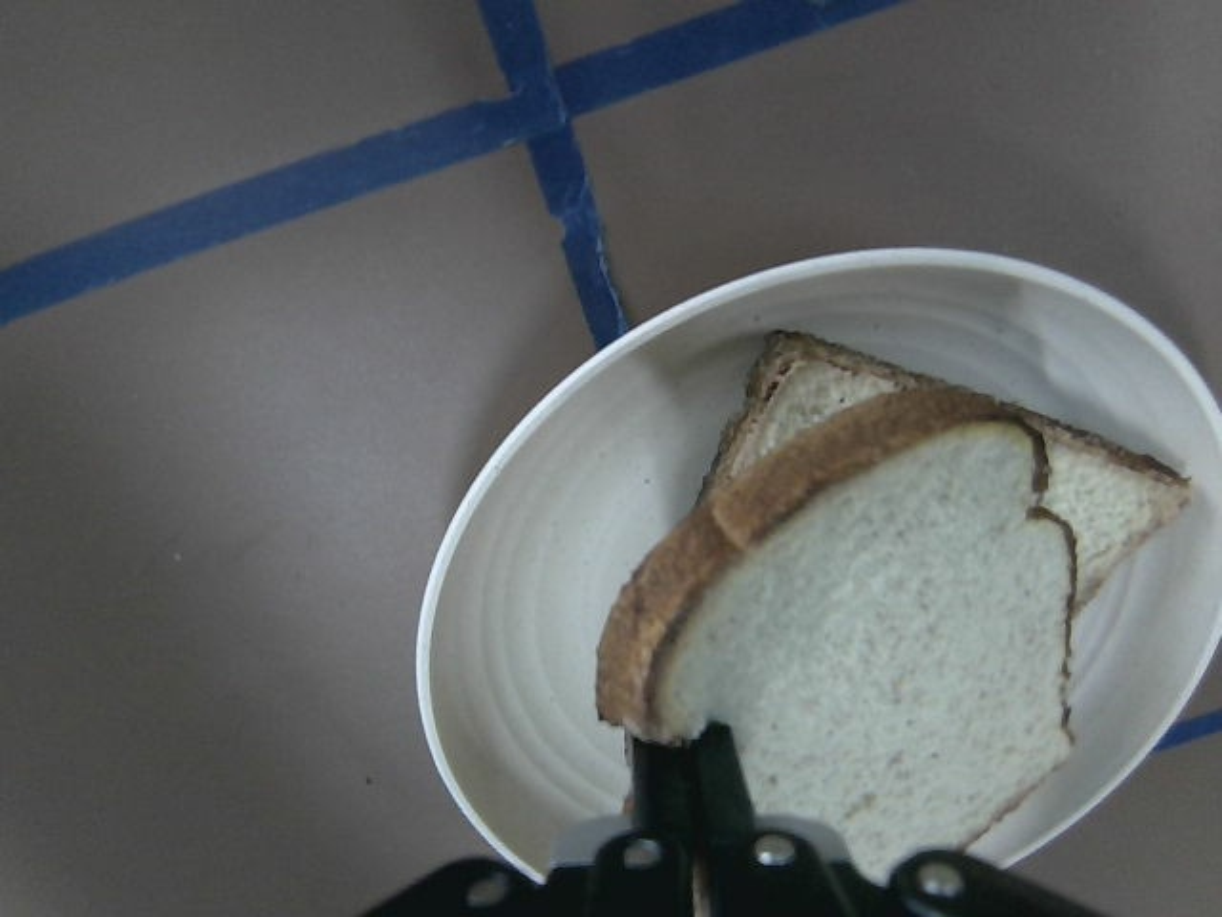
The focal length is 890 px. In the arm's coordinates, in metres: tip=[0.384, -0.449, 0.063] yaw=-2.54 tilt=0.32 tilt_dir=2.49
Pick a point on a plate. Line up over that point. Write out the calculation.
Plate: pixel (499, 612)
Where the gripper would land: (632, 579)
Offset right in the picture ≈ -0.033 m
Offset up in the picture ≈ -0.002 m
Picture right, in the arm's axes = (cos(yaw), sin(yaw)) = (cos(-2.54), sin(-2.54)) = (-0.824, -0.566)
Picture up, in the arm's axes = (-sin(yaw), cos(yaw)) = (0.566, -0.824)
Move = offset right · picture right + offset up · picture up = -0.033 · (-0.824, -0.566) + (-0.002) · (0.566, -0.824) = (0.026, 0.020) m
Goal = tip + move = (0.384, -0.449) + (0.026, 0.020) = (0.410, -0.429) m
Distance to move = √(0.026² + 0.020²) = 0.033 m
Lined up before the move (within 0.02 m)? 0.033 ≥ 0.02, so no
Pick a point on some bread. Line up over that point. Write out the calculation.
Bread: pixel (879, 612)
Where the gripper would land: (632, 579)
Offset right in the picture ≈ 0.043 m
Offset up in the picture ≈ 0.019 m, ignoring height (the point only appears below the landing spot because of the viewpoint)
Picture right, in the arm's axes = (cos(yaw), sin(yaw)) = (cos(-2.54), sin(-2.54)) = (-0.824, -0.566)
Picture up, in the arm's axes = (-sin(yaw), cos(yaw)) = (0.566, -0.824)
Move = offset right · picture right + offset up · picture up = 0.043 · (-0.824, -0.566) + 0.019 · (0.566, -0.824) = (-0.025, -0.040) m
Goal = tip + move = (0.384, -0.449) + (-0.025, -0.040) = (0.359, -0.489) m
Distance to move = √((-0.025)² + (-0.040)²) = 0.047 m
Lined up before the move (within 0.02 m)? 0.047 ≥ 0.02, so no
